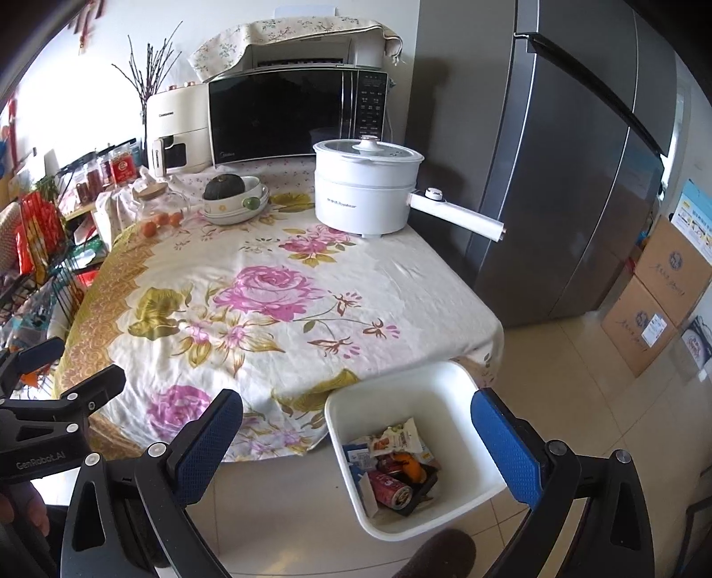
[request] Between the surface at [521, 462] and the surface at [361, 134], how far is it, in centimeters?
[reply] about 73.0 cm
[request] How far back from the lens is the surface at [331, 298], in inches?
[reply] about 16.4 in
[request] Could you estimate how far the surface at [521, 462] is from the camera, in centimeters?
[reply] about 6.6 cm
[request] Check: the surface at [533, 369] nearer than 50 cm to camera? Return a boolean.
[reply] false
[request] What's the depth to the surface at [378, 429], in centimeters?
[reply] about 51.3 cm
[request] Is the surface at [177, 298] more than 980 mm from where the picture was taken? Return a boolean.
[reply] false
